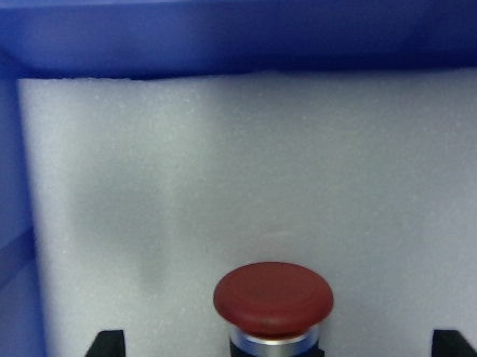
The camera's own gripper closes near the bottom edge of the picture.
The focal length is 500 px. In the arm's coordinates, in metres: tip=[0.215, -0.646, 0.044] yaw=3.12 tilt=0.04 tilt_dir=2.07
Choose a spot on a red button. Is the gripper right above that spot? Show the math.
Red button: at (274, 302)
Where the gripper would land: (282, 339)
Gap right in the image ≈ -0.003 m
Gap up in the image ≈ 0.015 m
Image right, in the arm's axes = (cos(yaw), sin(yaw)) = (cos(3.12), sin(3.12)) = (-1.000, 0.022)
Image up, in the arm's axes = (-sin(yaw), cos(yaw)) = (-0.022, -1.000)
Move = gap right × image right + gap up × image up = -0.003 × (-1.000, 0.022) + 0.015 × (-0.022, -1.000) = (0.003, -0.015) m
New position = tip + move = (0.215, -0.646) + (0.003, -0.015) = (0.218, -0.661) m
Length of the move = √(0.003² + (-0.015)²) = 0.015 m
Lined up (within 0.02 m)? 0.015 < 0.02, so yes
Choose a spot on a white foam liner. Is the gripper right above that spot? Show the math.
White foam liner: at (274, 159)
Where the gripper would land: (282, 339)
Gap right in the image ≈ -0.001 m
Gap up in the image ≈ 0.055 m
Image right, in the arm's axes = (cos(yaw), sin(yaw)) = (cos(3.12), sin(3.12)) = (-1.000, 0.022)
Image up, in the arm's axes = (-sin(yaw), cos(yaw)) = (-0.022, -1.000)
Move = gap right × image right + gap up × image up = -0.001 × (-1.000, 0.022) + 0.055 × (-0.022, -1.000) = (0.000, -0.055) m
New position = tip + move = (0.215, -0.646) + (0.000, -0.055) = (0.215, -0.701) m
Length of the move = √(0.000² + (-0.055)²) = 0.055 m
Lined up (within 0.02 m)? 0.055 ≥ 0.02, so no
